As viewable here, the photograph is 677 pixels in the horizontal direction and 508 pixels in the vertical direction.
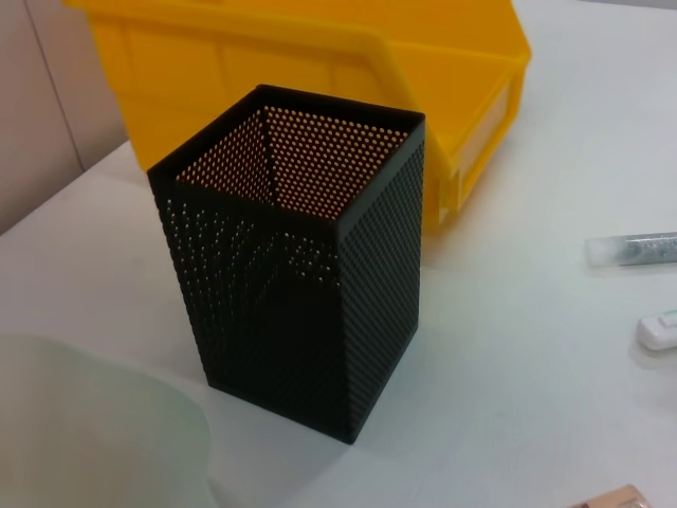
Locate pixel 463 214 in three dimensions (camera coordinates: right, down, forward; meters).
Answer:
(0.075, -0.024, 0.364)

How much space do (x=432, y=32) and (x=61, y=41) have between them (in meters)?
0.225

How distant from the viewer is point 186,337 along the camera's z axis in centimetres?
30.4

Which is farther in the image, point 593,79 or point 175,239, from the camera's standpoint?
point 593,79

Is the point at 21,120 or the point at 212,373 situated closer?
the point at 212,373

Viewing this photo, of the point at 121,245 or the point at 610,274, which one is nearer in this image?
the point at 610,274

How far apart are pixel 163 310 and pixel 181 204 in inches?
4.74

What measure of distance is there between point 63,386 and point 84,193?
15.7 centimetres

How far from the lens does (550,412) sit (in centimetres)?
25.9

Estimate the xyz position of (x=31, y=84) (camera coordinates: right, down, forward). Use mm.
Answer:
(-178, -102, 386)

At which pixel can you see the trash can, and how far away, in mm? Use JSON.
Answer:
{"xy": [316, 53], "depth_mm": 285}

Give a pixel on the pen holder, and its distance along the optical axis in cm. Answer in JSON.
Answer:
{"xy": [296, 285], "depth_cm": 20.8}

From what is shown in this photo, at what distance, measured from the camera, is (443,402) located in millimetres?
266

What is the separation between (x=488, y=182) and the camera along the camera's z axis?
38.6cm

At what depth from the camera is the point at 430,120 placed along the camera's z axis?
413 mm

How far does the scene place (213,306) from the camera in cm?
23.9

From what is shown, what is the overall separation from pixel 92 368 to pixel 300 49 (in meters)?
0.171

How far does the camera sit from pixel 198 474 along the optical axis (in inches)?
9.76

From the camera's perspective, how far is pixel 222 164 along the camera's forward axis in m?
0.245
